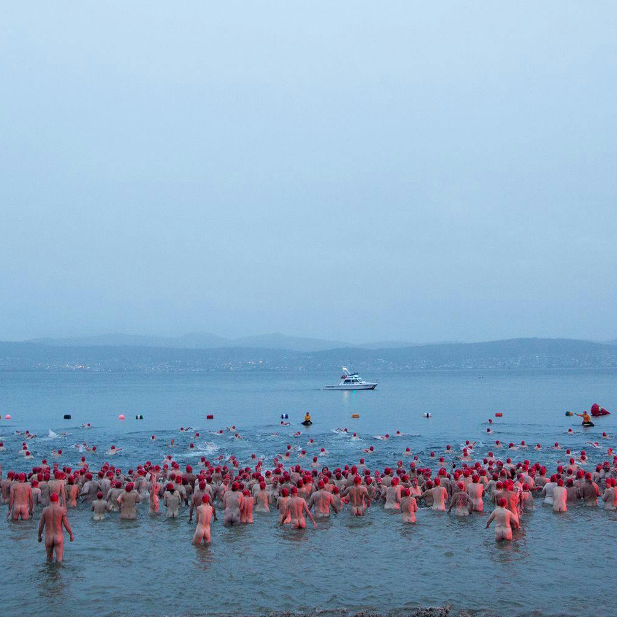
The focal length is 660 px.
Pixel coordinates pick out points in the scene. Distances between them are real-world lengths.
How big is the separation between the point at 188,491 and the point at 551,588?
11878mm

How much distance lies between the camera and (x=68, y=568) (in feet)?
47.3

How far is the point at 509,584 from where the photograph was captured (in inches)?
533

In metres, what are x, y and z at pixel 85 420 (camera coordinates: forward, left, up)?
(68.20, 23.16, -11.65)

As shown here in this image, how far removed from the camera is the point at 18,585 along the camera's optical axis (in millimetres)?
13302

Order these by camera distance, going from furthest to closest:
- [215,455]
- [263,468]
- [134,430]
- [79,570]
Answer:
[134,430] → [215,455] → [263,468] → [79,570]

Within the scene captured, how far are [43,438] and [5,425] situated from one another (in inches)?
639

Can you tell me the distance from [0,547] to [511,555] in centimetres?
1235

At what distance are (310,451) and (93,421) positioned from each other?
34.5m

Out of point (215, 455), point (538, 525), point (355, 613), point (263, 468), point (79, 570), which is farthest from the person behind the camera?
point (215, 455)

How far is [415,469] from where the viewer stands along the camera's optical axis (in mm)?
26354

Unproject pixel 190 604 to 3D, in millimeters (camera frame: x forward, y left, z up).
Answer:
(12424, 2252, -5636)

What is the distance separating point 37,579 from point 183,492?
283 inches

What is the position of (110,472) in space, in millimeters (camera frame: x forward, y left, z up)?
(22902, 6893, -5738)

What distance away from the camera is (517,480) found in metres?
21.2

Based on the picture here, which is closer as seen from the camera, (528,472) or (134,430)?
(528,472)

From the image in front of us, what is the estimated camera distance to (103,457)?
123 ft

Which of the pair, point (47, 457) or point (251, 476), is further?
point (47, 457)

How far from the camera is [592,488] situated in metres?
20.9

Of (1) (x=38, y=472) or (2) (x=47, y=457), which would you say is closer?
(1) (x=38, y=472)

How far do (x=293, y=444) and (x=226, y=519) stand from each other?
25649 millimetres

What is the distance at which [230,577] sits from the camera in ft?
45.7

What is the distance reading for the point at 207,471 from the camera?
24958 mm
